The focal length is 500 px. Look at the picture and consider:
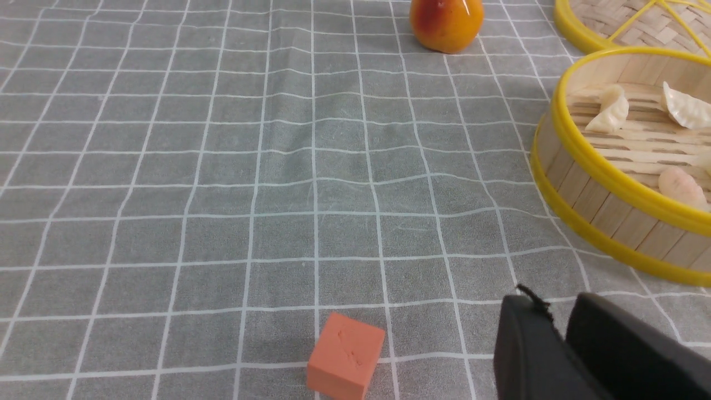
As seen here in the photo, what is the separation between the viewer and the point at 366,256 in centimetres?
37.2

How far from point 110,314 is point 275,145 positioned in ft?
0.627

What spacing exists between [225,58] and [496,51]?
29.9cm

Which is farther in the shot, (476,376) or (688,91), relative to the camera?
(688,91)

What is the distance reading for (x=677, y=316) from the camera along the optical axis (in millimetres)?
350

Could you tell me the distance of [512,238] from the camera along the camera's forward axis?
38.6 cm

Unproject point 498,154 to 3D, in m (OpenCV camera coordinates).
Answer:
(0.126, -0.046, 0.452)

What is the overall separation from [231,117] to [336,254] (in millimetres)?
184

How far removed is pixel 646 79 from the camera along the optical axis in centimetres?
48.2

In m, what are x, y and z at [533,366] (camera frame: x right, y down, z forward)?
(0.030, 0.028, 0.087)

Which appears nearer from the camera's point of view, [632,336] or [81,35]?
[632,336]

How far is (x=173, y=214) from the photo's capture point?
1.272ft

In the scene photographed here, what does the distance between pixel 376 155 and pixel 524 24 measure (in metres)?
0.305

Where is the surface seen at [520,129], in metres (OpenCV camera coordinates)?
(0.154, -0.073, 0.478)

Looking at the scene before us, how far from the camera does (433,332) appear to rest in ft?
1.093

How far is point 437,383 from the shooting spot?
311 mm

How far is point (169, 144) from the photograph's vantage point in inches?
17.33

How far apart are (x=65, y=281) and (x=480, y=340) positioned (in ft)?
0.934

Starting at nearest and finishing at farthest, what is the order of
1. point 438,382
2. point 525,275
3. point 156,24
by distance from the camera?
1. point 438,382
2. point 525,275
3. point 156,24

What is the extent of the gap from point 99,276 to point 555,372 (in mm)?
340

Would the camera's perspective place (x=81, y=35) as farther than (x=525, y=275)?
Yes

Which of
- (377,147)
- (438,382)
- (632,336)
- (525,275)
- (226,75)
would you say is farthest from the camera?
(226,75)

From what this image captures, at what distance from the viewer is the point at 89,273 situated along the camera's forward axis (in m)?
0.351
